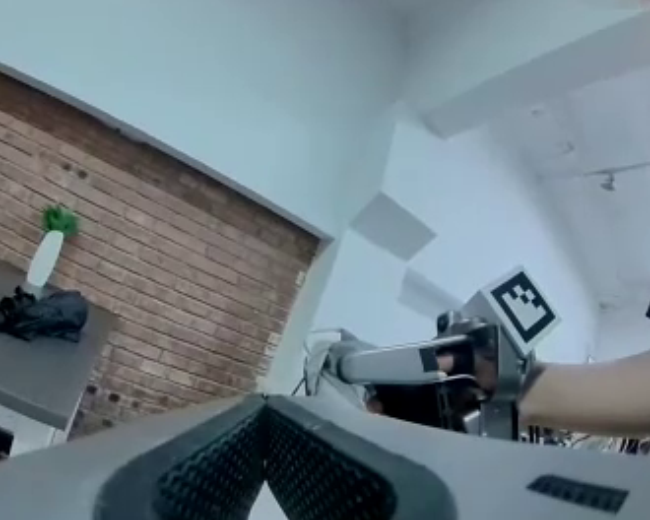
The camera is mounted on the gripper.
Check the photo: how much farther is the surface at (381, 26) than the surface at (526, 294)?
142.2 cm farther.
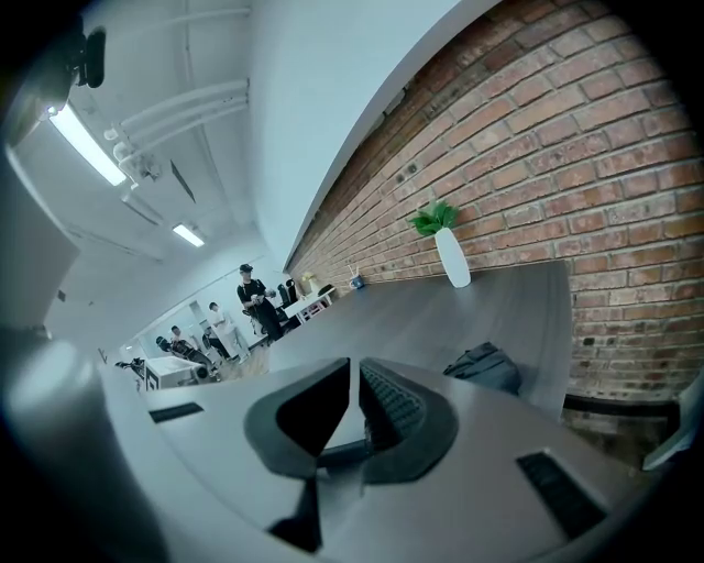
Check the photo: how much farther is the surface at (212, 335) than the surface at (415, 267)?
285.7 cm farther.
